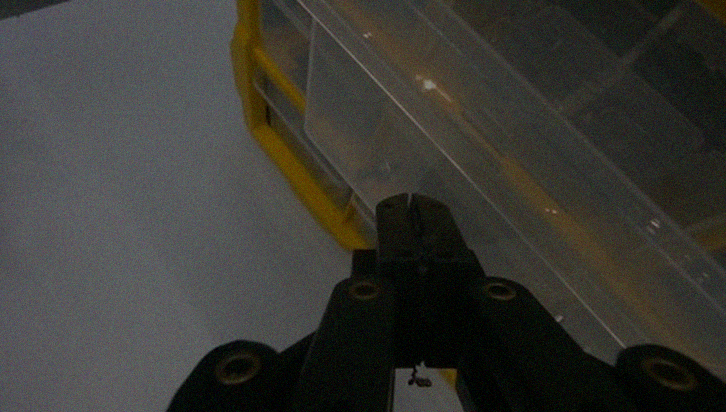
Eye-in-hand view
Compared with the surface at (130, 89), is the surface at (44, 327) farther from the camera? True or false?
false

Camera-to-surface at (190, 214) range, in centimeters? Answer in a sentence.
That's 34.4 cm.

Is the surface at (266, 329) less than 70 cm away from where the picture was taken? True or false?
true

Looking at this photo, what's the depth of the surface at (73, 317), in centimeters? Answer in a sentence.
The surface at (73, 317) sits about 29.6 cm away.

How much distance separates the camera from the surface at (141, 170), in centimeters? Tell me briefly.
Estimated at 35.2 cm.

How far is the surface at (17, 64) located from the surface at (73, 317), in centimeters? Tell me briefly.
25.4 cm or so.

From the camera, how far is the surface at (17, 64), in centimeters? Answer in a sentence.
I'd estimate 37.3 cm.

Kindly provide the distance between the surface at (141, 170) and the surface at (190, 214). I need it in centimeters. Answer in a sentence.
I get 6.2 cm.

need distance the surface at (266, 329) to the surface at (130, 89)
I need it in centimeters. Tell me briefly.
Estimated: 26.9 cm.

